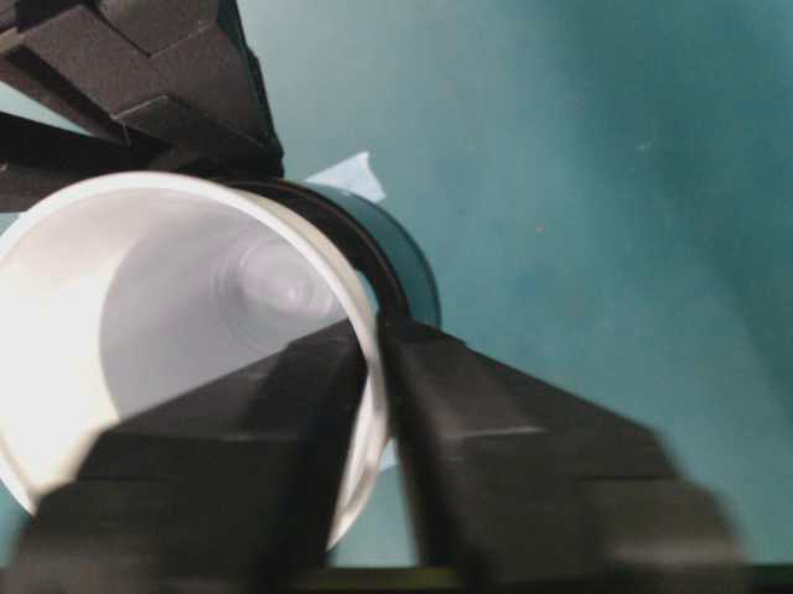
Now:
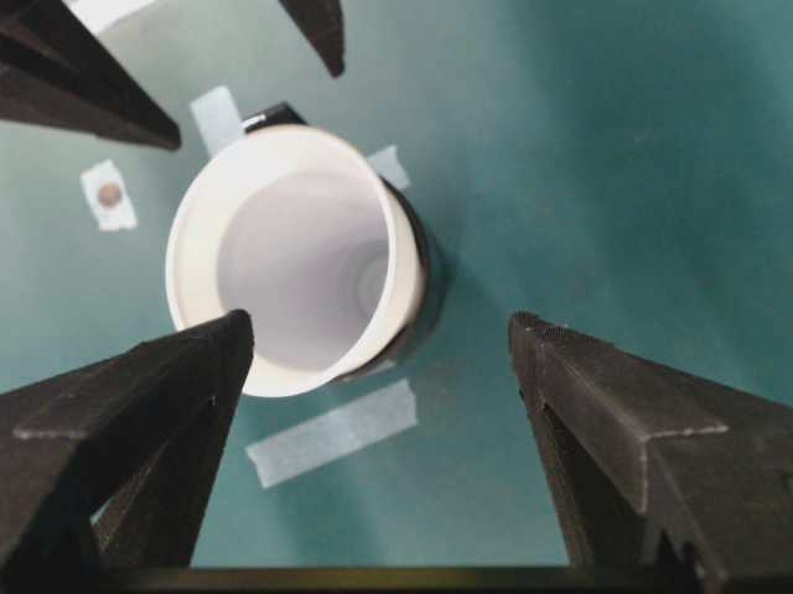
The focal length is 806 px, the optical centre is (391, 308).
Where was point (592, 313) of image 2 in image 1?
[586, 343]
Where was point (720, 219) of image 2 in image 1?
[731, 238]
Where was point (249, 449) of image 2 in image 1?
hidden
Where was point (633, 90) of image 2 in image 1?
[637, 88]
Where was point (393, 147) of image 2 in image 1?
[364, 155]
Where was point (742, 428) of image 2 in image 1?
on the gripper
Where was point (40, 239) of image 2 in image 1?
out of view
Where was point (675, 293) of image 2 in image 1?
[679, 322]
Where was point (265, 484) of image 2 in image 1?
hidden
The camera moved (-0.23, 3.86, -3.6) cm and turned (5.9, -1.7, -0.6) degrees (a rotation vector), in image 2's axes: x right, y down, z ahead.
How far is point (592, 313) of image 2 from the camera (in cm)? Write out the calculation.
Same point in image 1: (586, 343)
Lens distortion: small
Corrected for the turn = (586, 343) rotated by (-5.9, 1.7, 0.6) degrees = (613, 430)
Parallax in y = 430 − 313 = 117 px
Pixels from centre = 430 − 308 = 122 px
Depth = (focal length × move down − pixels from centre × move ahead) ÷ parallax = (806 × 3.86 − 122 × (-3.6)) ÷ 117 = (3111.16 − (-439.2)) ÷ 117 = 3550.36 ÷ 117 = 30.3 cm
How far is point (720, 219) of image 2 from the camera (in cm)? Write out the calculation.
Same point in image 1: (731, 238)
Lens distortion: small
Corrected for the turn = (731, 238) rotated by (-5.9, 1.7, 0.6) degrees = (759, 325)
Parallax in y = 325 − 219 = 106 px
Pixels from centre = 325 − 308 = 17 px
Depth = (focal length × move down − pixels from centre × move ahead) ÷ parallax = (806 × 3.86 − 17 × (-3.6)) ÷ 106 = (3111.16 − (-61.2)) ÷ 106 = 3172.36 ÷ 106 = 29.9 cm
